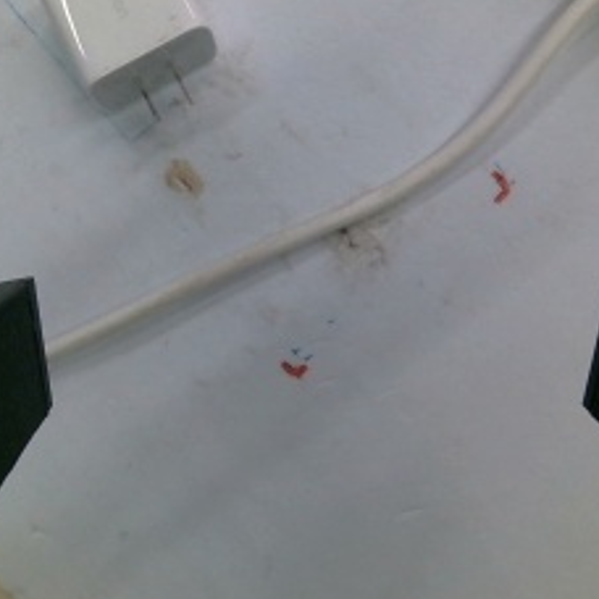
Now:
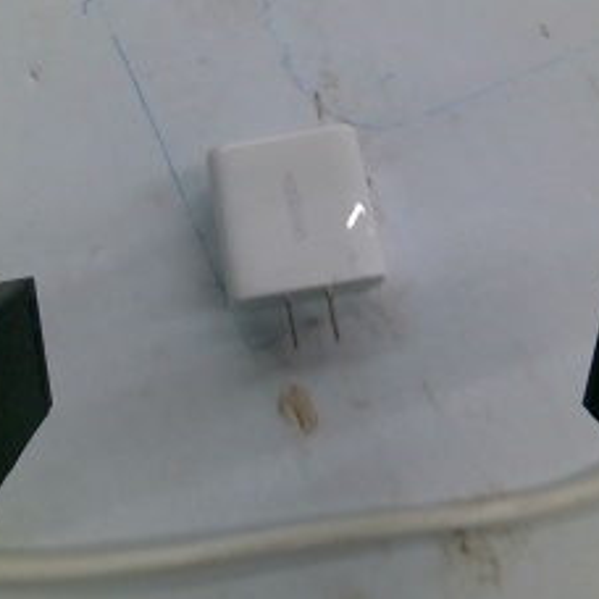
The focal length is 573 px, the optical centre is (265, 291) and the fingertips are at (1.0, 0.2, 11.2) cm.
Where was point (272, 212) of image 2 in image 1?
[96, 3]
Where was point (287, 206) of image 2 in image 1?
out of view
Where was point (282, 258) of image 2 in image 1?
[113, 37]
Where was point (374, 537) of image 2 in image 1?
[272, 254]
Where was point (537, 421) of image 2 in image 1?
[387, 123]
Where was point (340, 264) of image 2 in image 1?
[164, 26]
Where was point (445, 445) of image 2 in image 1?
[314, 167]
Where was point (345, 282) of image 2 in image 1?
[174, 42]
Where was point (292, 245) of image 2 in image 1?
[119, 24]
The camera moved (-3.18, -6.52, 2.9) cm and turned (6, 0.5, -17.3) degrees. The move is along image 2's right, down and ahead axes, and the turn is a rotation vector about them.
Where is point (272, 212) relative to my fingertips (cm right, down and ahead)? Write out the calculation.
Same point in image 1: (96, 3)
Lens distortion: small
Corrected for the turn = (96, 3) rotated by (-6, -0.5, 17.3) degrees = (179, 38)
Disparity in y = 38 - 212 = -174 px
Pixels from centre = 38 - 291 = -253 px
Depth = (focal length · move down - pixels from centre · move ahead) / disparity = (573 · (-6.52) - (-253) · 2.9) / (-174) = (-3735.96 - (-733.7)) / (-174) = -3002.26 / (-174) = 17.3 cm
Right of the camera = (x - centre x) · depth / focal length = (272 - 265) · 17.3 / 573 = 0.2 cm
Down from the camera = (y - centre y) · depth / focal length = (212 - 291) · 17.3 / 573 = -2.4 cm
Offset = (right, down, depth) - fingertips = (0.2, -2.4, 17.3) - (1.0, 0.2, 11.2) = (-0.8, -2.6, 6.1) cm
If I closed now, would that point be between the fingertips? no
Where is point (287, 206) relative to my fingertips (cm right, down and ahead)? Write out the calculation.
Same point in image 1: out of view, so can't triangulate
Depth by eye ≈ 16.9 cm
Right of the camera = (x - centre x) · depth / focal length = (287 - 265) · 16.9 / 573 = 0.6 cm
Down from the camera = (y - centre y) · depth / focal length = (206 - 291) · 16.9 / 573 = -2.5 cm
Offset = (right, down, depth) - fingertips = (0.6, -2.5, 16.9) - (1.0, 0.2, 11.2) = (-0.4, -2.7, 5.7) cm
If I closed now, would that point be between the fingertips? no
